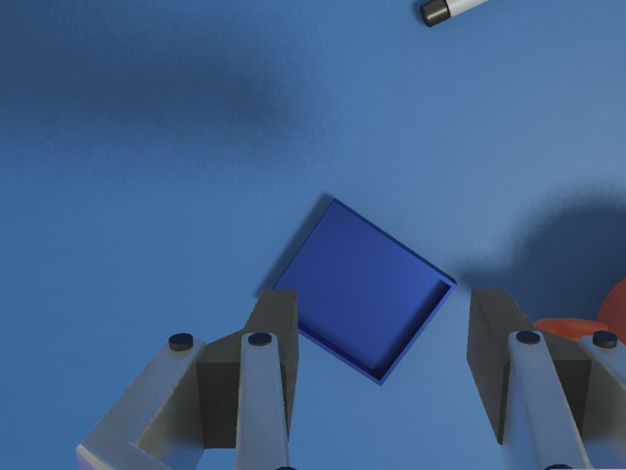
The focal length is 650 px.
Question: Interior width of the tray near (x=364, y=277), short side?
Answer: 5.5 cm

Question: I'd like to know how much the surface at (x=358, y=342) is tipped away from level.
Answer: 0°

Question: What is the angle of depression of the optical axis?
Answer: 77°

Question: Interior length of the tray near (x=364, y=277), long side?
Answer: 6.3 cm

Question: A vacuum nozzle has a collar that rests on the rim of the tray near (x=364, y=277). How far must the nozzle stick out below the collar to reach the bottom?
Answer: 0.8 cm

